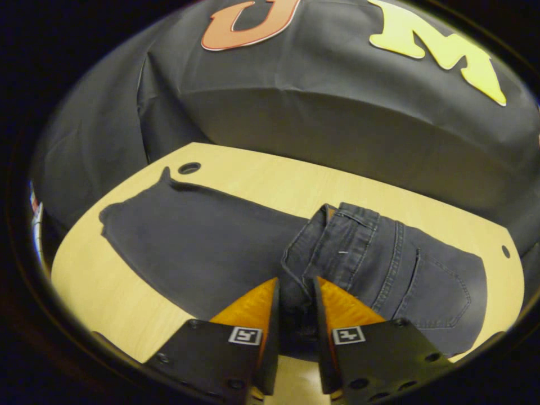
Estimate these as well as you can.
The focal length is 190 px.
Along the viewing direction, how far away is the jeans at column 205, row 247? 0.206 meters.
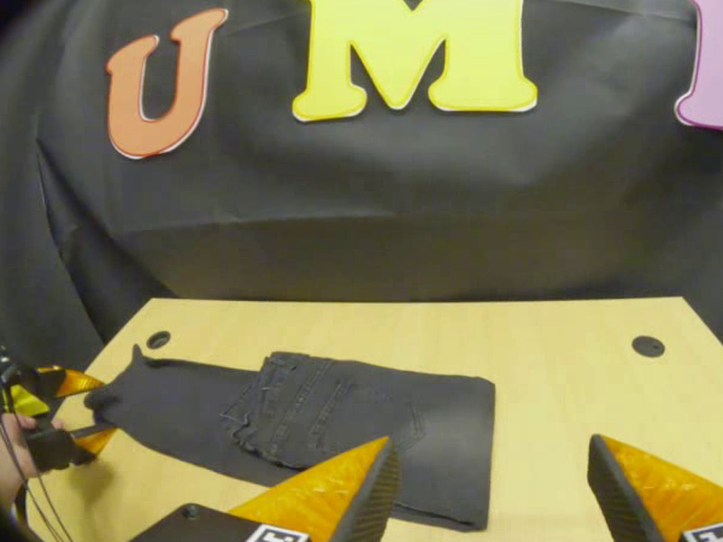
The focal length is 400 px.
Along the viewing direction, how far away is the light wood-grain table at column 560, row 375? 0.446 meters.
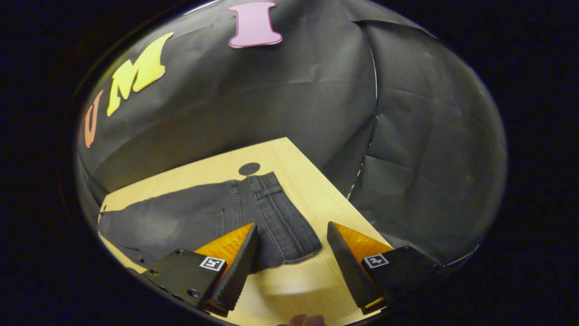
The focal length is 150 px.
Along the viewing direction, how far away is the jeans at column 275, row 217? 0.177 meters.
